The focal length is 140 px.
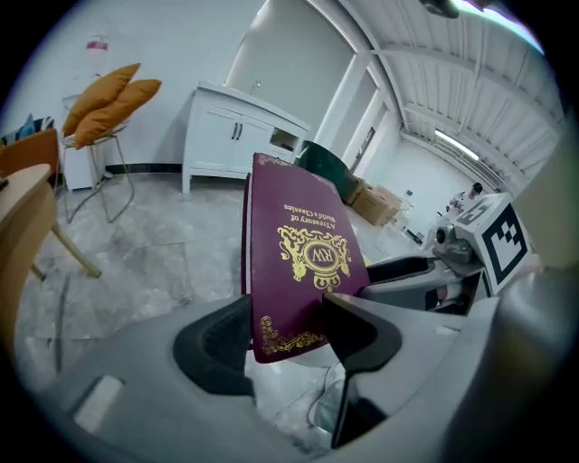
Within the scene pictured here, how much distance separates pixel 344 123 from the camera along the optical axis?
193.2cm

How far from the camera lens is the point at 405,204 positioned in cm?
322.8

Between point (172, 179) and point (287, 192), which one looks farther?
point (172, 179)

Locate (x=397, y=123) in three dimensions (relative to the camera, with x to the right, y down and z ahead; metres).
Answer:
(2.868, -2.877, 2.500)

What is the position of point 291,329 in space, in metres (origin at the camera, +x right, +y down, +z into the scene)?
(0.002, 0.066, 0.081)

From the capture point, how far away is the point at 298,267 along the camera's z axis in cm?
10.2

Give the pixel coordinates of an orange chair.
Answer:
(109, 99)

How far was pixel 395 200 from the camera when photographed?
2.173 meters

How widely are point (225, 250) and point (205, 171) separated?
2.102ft

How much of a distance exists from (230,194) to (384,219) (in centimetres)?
256.0

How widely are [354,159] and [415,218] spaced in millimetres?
2727

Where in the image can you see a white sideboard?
(241, 136)

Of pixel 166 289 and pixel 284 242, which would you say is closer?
pixel 284 242

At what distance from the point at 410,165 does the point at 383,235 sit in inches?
126.60

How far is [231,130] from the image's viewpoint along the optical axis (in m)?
0.776

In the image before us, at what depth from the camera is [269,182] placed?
4.78 inches

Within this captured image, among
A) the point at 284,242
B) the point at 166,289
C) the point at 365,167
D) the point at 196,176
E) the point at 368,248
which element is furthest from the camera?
the point at 365,167

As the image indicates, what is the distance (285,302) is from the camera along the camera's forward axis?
3.45 inches

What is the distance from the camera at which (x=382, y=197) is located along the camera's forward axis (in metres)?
2.173
